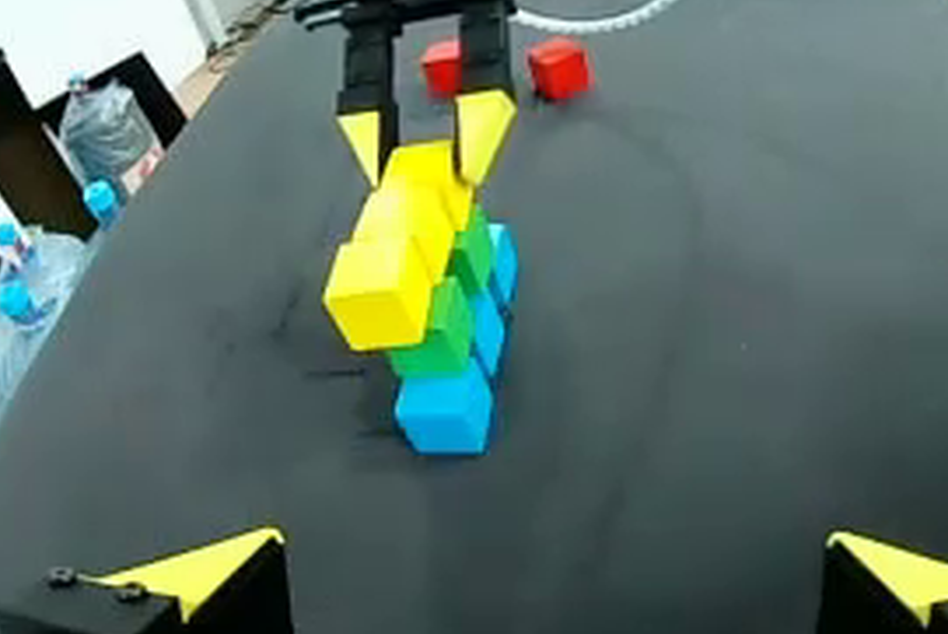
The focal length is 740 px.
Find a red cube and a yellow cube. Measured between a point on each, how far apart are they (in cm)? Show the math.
Red cube: pixel (561, 64), depth ~ 48.6 cm
Yellow cube: pixel (383, 292), depth ~ 26.2 cm
Difference in the image plane ~ 16.3 cm
Depth difference = 48.6 - 26.2 = 22.4 cm
Straight-line distance = sqrt(difference in the image plane**2 + depth difference**2) = sqrt(16.3**2 + 22.4**2) = 27.7 cm
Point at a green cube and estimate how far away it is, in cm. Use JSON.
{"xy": [442, 355], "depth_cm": 29.1}
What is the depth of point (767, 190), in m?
0.392
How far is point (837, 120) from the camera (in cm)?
42.5
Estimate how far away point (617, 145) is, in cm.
45.0
